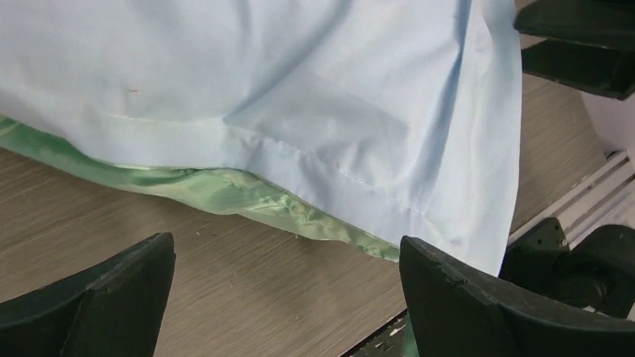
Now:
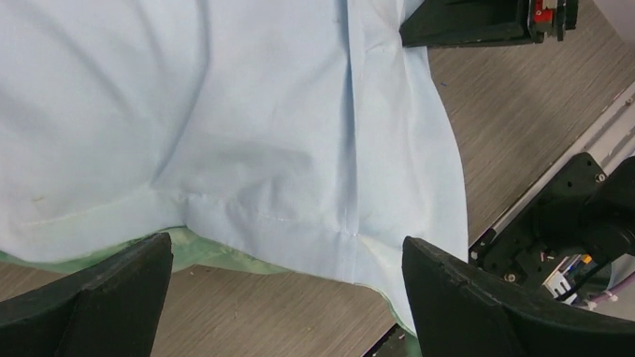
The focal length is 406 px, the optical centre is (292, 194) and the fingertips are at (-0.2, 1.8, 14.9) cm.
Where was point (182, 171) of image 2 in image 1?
[269, 112]
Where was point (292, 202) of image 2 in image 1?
[374, 168]
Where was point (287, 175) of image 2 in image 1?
[377, 141]
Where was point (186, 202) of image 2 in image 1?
[259, 145]
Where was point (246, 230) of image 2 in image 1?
[321, 184]
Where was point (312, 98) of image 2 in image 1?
[424, 74]
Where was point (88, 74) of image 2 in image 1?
out of view
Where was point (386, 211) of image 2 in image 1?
[446, 204]
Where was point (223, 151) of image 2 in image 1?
[326, 100]
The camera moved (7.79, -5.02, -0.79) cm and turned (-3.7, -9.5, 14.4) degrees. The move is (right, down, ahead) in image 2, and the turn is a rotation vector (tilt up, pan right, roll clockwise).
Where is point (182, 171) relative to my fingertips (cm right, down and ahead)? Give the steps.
Same point in image 1: (269, 112)
Lens distortion: small
With the camera's turn undone = (269, 112) rotated by (3.7, 9.5, -14.4) degrees = (313, 85)
Parallax in x = 313 - 182 = 131 px
Pixels from centre = 313 - 292 = 21 px
Depth = (focal length · move right - pixels from centre · move ahead) / parallax = (406 · 7.79 - 21 · (-0.79)) / 131 = (3162.74 - (-16.59)) / 131 = 3179.33 / 131 = 24.3 cm
Right of the camera = (x - centre x) · depth / focal length = (182 - 292) · 24.3 / 406 = -6.6 cm
Down from the camera = (y - centre y) · depth / focal length = (171 - 194) · 24.3 / 406 = -1.4 cm
Offset = (right, down, depth) - fingertips = (-6.6, -1.4, 24.3) - (-0.2, 1.8, 14.9) = (-6.4, -3.2, 9.4) cm
Between the fingers? no
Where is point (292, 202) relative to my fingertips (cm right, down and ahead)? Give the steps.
Same point in image 1: (374, 168)
Lens distortion: small
With the camera's turn undone = (374, 168) rotated by (3.7, 9.5, -14.4) degrees = (434, 110)
Parallax in x = 434 - 292 = 142 px
Pixels from centre = 434 - 292 = 142 px
Depth = (focal length · move right - pixels from centre · move ahead) / parallax = (406 · 7.79 - 142 · (-0.79)) / 142 = (3162.74 - (-112.18)) / 142 = 3274.92 / 142 = 23.1 cm
Right of the camera = (x - centre x) · depth / focal length = (292 - 292) · 23.1 / 406 = 0.0 cm
Down from the camera = (y - centre y) · depth / focal length = (202 - 194) · 23.1 / 406 = 0.5 cm
Offset = (right, down, depth) - fingertips = (0.0, 0.5, 23.1) - (-0.2, 1.8, 14.9) = (0.2, -1.3, 8.2) cm
Between the fingers? no
